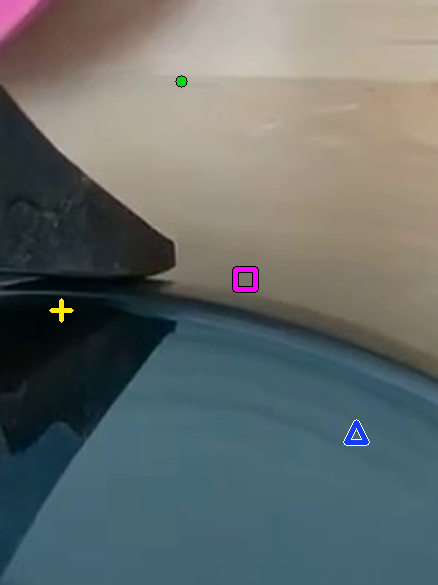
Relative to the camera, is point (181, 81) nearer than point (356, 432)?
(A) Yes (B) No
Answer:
B
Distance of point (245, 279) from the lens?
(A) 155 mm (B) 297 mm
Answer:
A
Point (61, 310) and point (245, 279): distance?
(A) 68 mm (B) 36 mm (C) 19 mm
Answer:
A
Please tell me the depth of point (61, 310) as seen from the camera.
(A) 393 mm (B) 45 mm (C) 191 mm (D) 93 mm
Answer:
D
